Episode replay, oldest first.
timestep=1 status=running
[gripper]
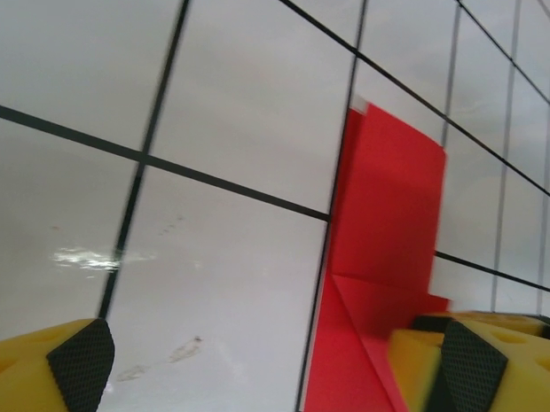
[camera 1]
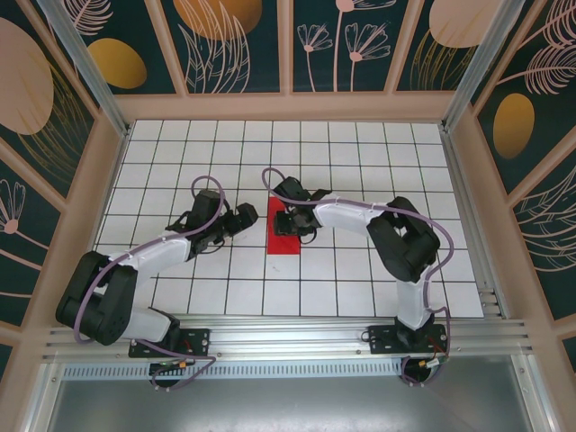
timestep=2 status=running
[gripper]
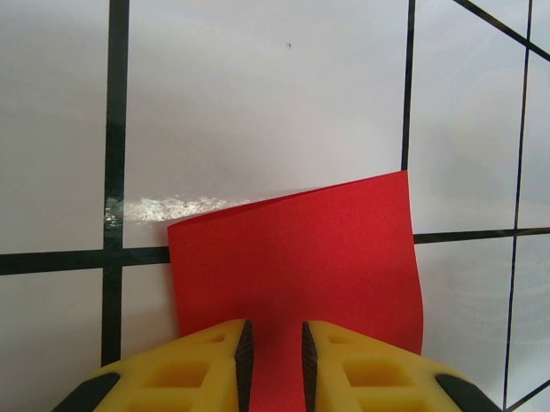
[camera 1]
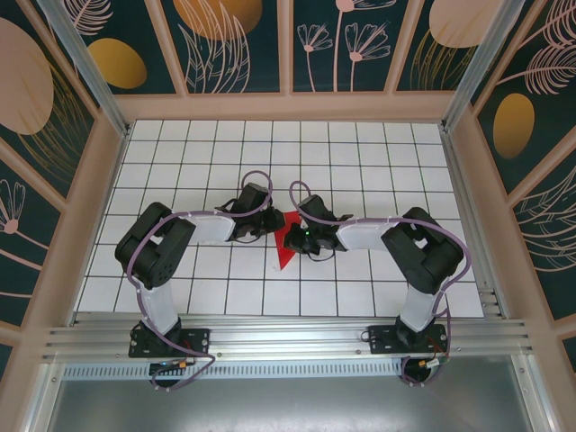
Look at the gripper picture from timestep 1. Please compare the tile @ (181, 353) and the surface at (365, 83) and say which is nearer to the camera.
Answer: the tile @ (181, 353)
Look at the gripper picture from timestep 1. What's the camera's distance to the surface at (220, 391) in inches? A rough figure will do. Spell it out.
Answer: six inches
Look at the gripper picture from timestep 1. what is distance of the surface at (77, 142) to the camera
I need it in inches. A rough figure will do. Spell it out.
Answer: five inches
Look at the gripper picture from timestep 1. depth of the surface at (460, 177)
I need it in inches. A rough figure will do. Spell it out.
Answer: eleven inches
